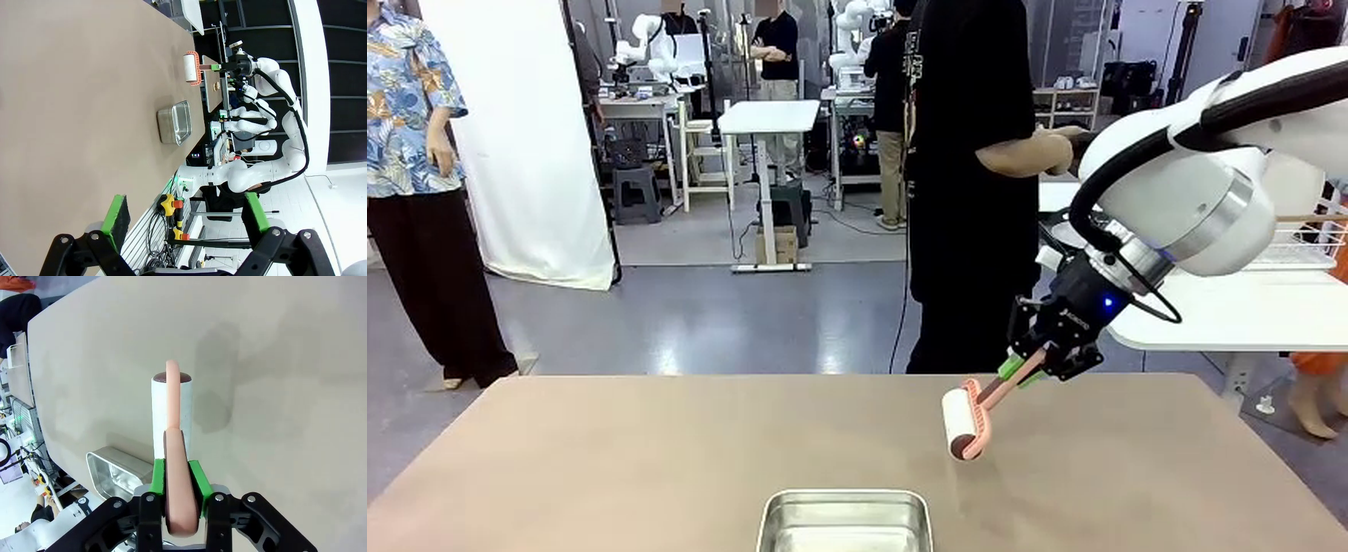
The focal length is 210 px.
**Who's closer to the camera, the table @ (275, 361) or the pan @ (112, 474)?**
the table

**Which lies at a shorter distance from the camera: the surface at (135, 503) or the roller @ (161, 414)?**
the surface at (135, 503)

**Let me know the depth of the surface at (115, 487).**
48 cm

**Which is nearer to us in this shot, the surface at (241, 471) or the surface at (80, 322)?**
the surface at (241, 471)

**does the surface at (125, 448) sit closer to the lens than the surface at (77, 510) does
Answer yes or no.**
yes

